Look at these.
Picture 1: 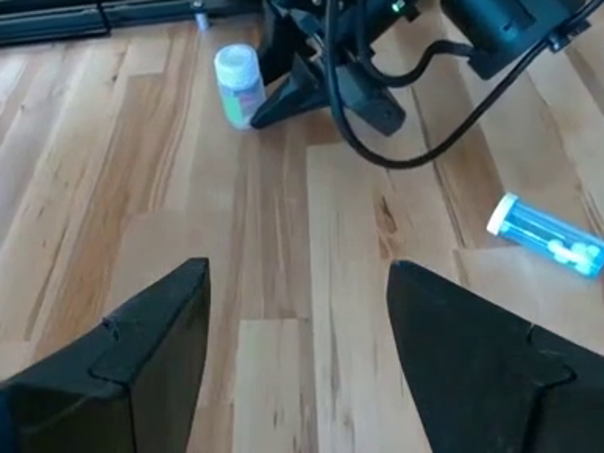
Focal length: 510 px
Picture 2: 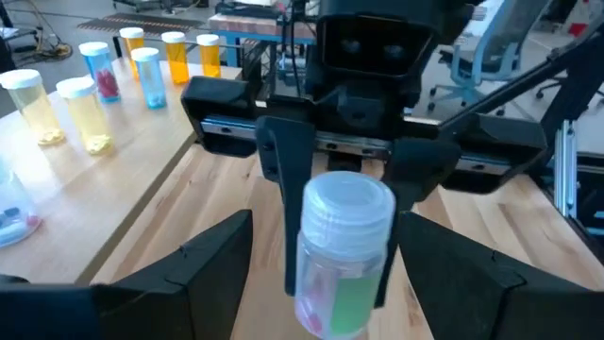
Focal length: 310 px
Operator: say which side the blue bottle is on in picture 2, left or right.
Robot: left
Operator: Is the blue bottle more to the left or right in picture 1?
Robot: right
